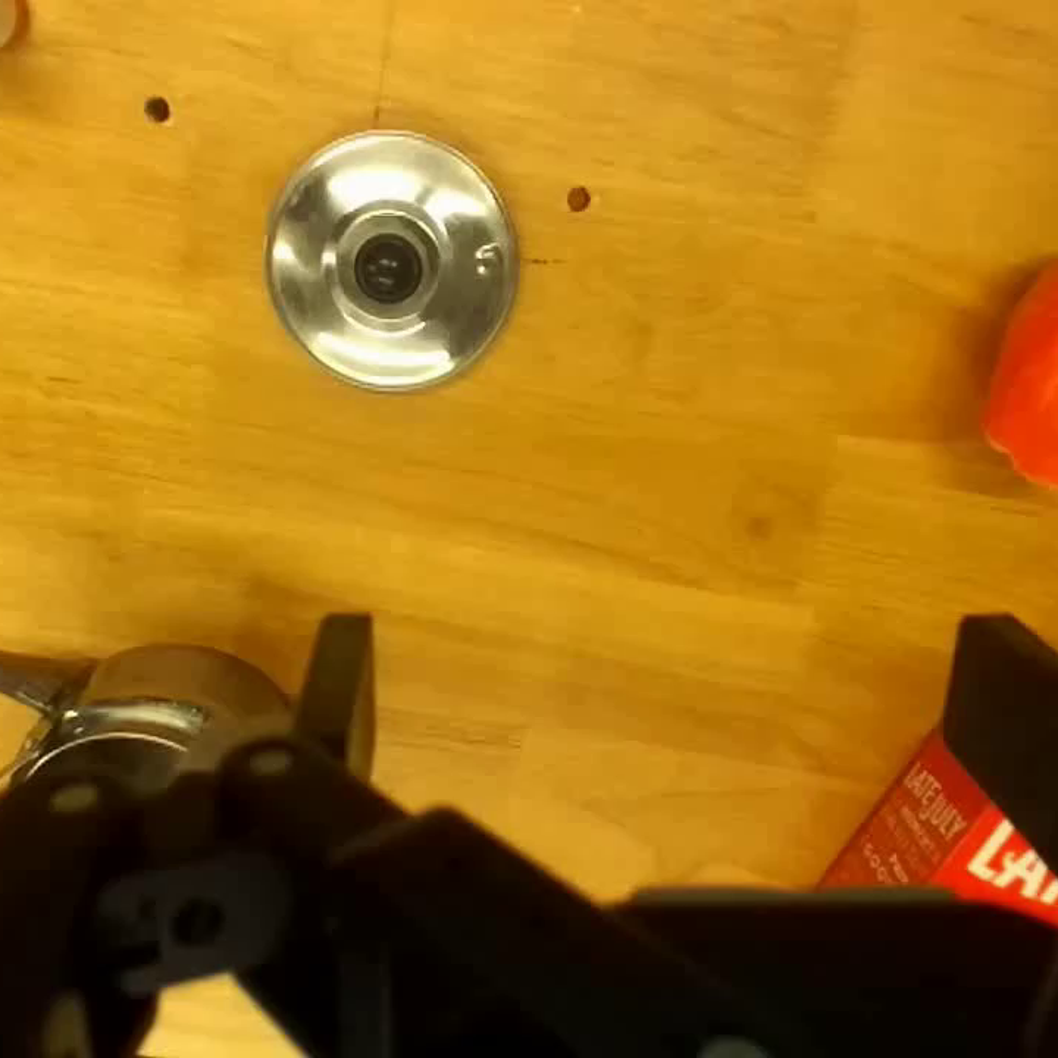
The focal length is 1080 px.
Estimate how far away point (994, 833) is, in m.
0.423
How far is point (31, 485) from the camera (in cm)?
44.4
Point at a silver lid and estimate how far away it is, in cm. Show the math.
Location: (391, 266)
Endpoints: (300, 167), (482, 349)
Span in pixels = √((482 − 300)² + (349 − 167)²) = 257 px
True span ≈ 9.2 cm
Distance = focal length × true span ÷ span in pixels = 1080 × 9.2 ÷ 257 = 38.7 cm
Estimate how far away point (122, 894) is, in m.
0.100
